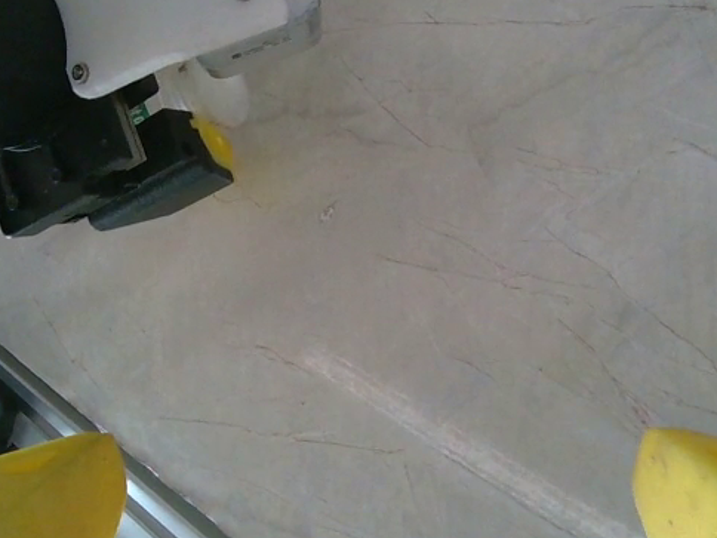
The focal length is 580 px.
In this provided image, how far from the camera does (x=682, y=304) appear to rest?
19.2cm

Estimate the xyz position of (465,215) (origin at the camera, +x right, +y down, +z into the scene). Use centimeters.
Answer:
(4.2, -2.1, 22.8)

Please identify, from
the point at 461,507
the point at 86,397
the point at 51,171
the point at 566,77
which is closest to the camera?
the point at 51,171

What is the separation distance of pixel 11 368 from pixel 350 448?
0.806 feet

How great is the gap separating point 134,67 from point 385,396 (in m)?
0.16

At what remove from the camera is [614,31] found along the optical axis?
0.658ft

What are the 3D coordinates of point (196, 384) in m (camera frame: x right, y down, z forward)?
(-0.081, 0.058, 0.295)

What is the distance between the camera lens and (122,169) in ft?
0.67

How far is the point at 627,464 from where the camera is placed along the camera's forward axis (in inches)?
7.92

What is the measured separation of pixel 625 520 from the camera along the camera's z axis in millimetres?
201

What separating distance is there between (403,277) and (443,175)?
45 mm

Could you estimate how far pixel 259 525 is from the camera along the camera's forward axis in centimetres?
27.7

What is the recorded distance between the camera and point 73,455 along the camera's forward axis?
3.24 inches

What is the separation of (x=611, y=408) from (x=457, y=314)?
6.4 centimetres

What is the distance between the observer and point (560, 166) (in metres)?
0.21

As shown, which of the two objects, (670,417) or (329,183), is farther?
(329,183)

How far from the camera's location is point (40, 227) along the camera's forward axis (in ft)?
0.67

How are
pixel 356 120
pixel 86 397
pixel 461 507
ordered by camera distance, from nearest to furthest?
pixel 461 507
pixel 356 120
pixel 86 397

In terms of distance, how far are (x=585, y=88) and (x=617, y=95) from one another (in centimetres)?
1.1

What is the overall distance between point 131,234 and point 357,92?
0.15 metres

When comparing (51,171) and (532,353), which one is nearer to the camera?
(51,171)

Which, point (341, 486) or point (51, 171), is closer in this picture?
point (51, 171)

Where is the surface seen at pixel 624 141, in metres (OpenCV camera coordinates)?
(0.093, -0.045, 0.200)
